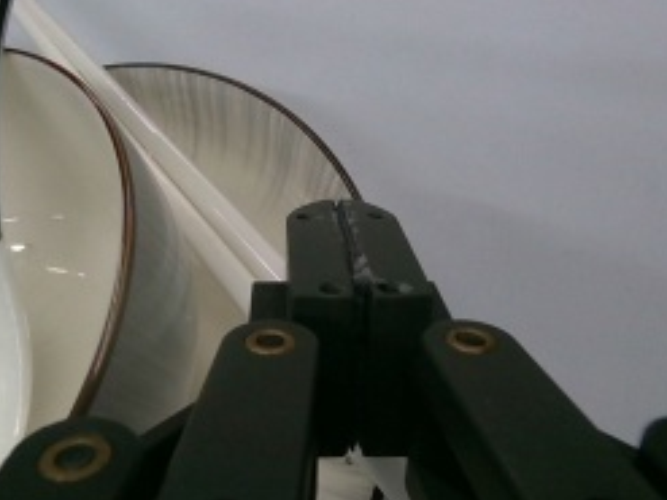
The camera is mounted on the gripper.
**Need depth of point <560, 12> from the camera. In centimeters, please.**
Roughly 18.1 cm.

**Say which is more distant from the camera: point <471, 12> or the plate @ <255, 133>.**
Point <471, 12>.

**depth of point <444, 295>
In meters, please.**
Roughly 0.148 m.

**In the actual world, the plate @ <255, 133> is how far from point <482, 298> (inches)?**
Roughly 2.8 in.

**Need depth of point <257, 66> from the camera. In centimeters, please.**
Roughly 20.1 cm.

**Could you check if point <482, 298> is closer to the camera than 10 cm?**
Nope.

